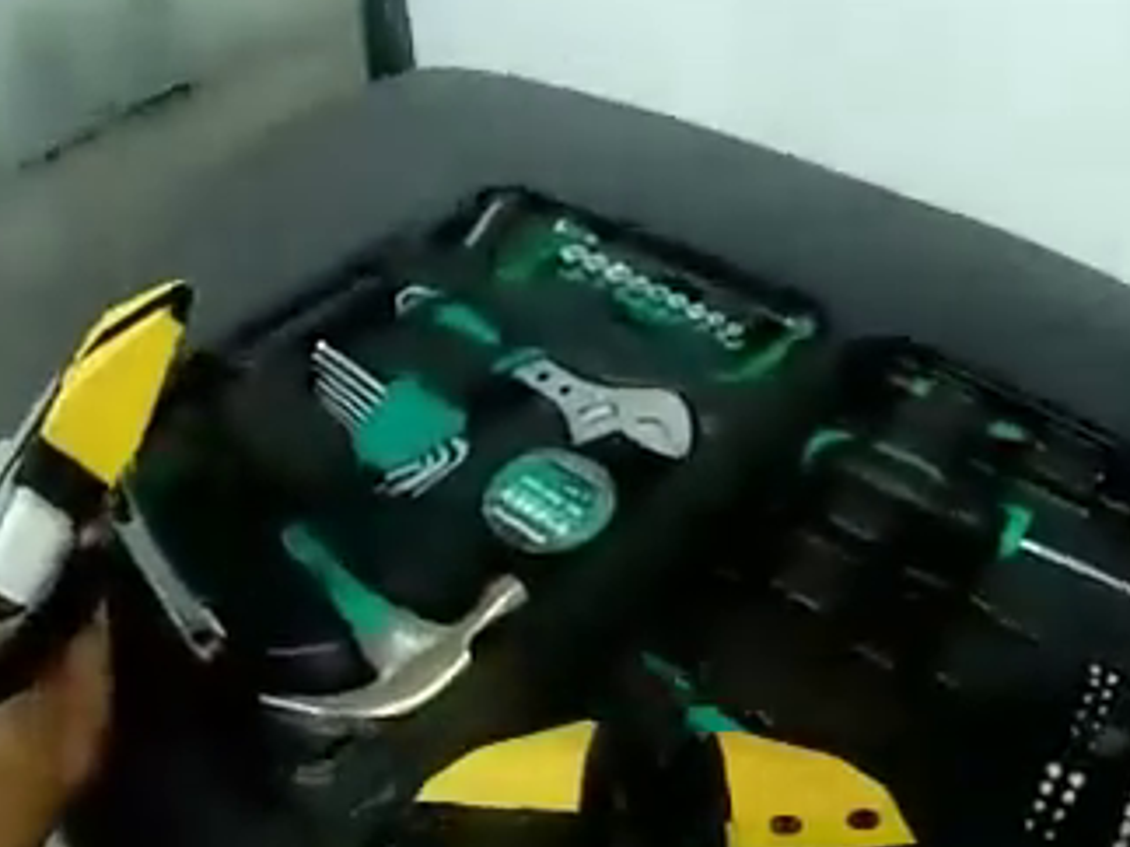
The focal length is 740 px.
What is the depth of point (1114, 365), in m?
0.399
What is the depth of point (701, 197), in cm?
54.5
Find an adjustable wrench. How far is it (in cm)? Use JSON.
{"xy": [596, 400], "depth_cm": 34.4}
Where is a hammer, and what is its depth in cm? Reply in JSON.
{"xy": [390, 670], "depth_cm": 24.0}
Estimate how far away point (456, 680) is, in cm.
23.9
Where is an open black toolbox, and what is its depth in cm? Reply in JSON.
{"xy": [788, 474], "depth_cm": 31.8}
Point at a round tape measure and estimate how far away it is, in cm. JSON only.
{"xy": [551, 505], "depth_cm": 29.5}
